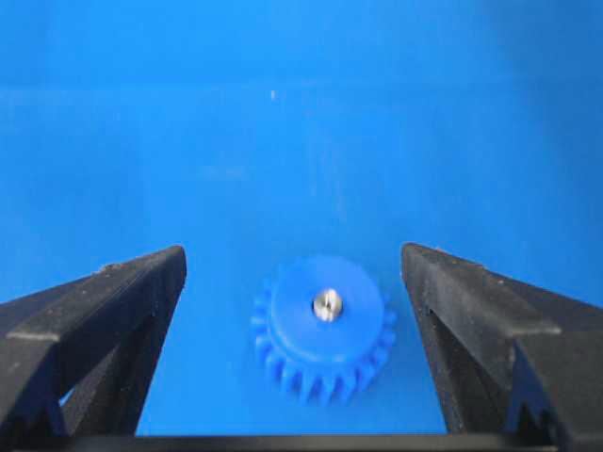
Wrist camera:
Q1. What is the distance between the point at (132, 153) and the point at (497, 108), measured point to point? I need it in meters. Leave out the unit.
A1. 0.218

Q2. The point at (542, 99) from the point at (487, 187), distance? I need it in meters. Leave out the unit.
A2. 0.079

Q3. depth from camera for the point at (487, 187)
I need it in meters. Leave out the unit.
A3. 0.343

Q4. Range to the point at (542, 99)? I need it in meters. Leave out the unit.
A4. 0.376

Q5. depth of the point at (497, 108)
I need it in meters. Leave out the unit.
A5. 0.371

